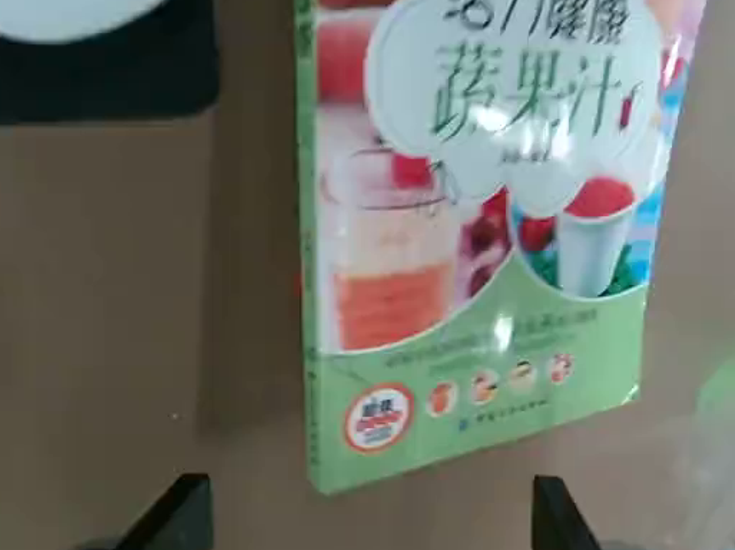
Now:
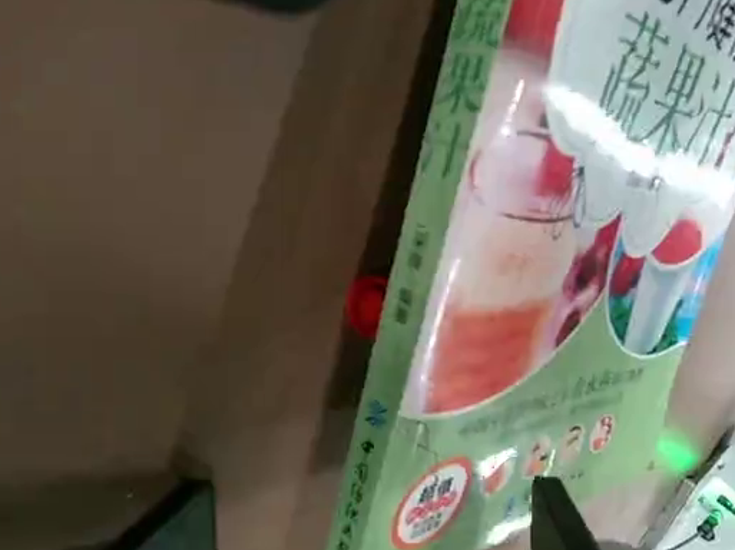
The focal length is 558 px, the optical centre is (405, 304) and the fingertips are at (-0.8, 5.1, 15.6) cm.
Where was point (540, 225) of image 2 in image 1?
[410, 209]
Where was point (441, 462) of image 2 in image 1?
[374, 387]
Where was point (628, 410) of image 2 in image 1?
[588, 347]
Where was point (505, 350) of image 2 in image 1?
[411, 302]
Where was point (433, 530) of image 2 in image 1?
[387, 439]
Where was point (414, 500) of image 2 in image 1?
[358, 415]
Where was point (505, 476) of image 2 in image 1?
[450, 401]
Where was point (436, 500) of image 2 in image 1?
[381, 416]
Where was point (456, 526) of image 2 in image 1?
[411, 436]
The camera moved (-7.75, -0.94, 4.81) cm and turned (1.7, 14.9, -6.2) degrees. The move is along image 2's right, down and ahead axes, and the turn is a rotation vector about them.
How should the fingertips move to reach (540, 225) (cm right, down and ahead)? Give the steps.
In image 1: (410, 209)
Lens distortion: small
Corrected for the turn = (410, 209) rotated by (-1.7, -14.9, 6.2) degrees = (272, 217)
Disparity in x = 272 - 540 = -268 px
Pixels from centre = 272 - 405 = -133 px
Depth = (focal length × move right - pixels from centre × move ahead) / disparity = (558 × (-7.75) - (-133) × 4.81) / (-268) = (-4324.5 - (-639.73)) / (-268) = -3684.77 / (-268) = 13.7 cm
Right of the camera = (x - centre x) × depth / focal length = (540 - 405) × 13.7 / 558 = 3.3 cm
Down from the camera = (y - centre y) × depth / focal length = (225 - 304) × 13.7 / 558 = -1.9 cm
From the fingertips = (right, down, depth) - fingertips = (3.3, -1.9, 13.7) - (-0.8, 5.1, 15.6) = (4.1, -7.0, -1.9) cm
Is that point where the fingertips would close? no
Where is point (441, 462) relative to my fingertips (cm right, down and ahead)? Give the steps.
In image 1: (374, 387)
Lens distortion: small
Corrected for the turn = (374, 387) rotated by (-1.7, -14.9, 6.2) degrees = (212, 397)
Disparity in x = 212 - 441 = -229 px
Pixels from centre = 212 - 405 = -193 px
Depth = (focal length × move right - pixels from centre × move ahead) / disparity = (558 × (-7.75) - (-193) × 4.81) / (-229) = (-4324.5 - (-928.33)) / (-229) = -3396.17 / (-229) = 14.8 cm
Right of the camera = (x - centre x) × depth / focal length = (441 - 405) × 14.8 / 558 = 1.0 cm
Down from the camera = (y - centre y) × depth / focal length = (462 - 304) × 14.8 / 558 = 4.2 cm
From the fingertips = (right, down, depth) - fingertips = (1.0, 4.2, 14.8) - (-0.8, 5.1, 15.6) = (1.8, -0.9, -0.8) cm
Is that point where the fingertips would close? yes
